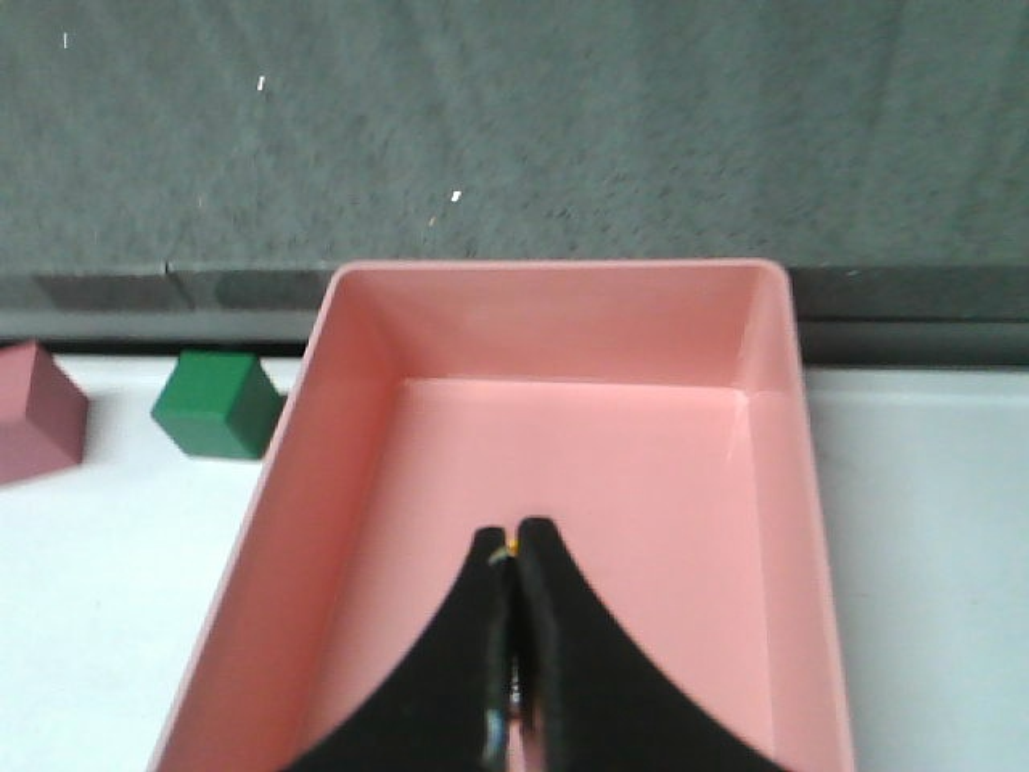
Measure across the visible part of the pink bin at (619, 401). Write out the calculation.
Real span ≈ 23.4 cm
Edge pixels: (250, 516), (820, 516)
Apparent span = 820 - 250 = 570 px
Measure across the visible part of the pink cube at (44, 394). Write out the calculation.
Real span ≈ 7.4 cm
Edge pixels: (44, 349), (44, 472)
Apparent span = 472 - 349 = 123 px
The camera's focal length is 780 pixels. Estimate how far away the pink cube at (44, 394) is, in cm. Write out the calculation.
Distance = focal length · real span / apparent span = 780 · 7.4 / 123 = 46.9 cm
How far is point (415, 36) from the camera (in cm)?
58.0
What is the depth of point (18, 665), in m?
0.416
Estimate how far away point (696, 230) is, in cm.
42.0
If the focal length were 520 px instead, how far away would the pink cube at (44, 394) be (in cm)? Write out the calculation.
Distance = focal length · real span / apparent span = 520 · 7.4 / 123 = 31.3 cm
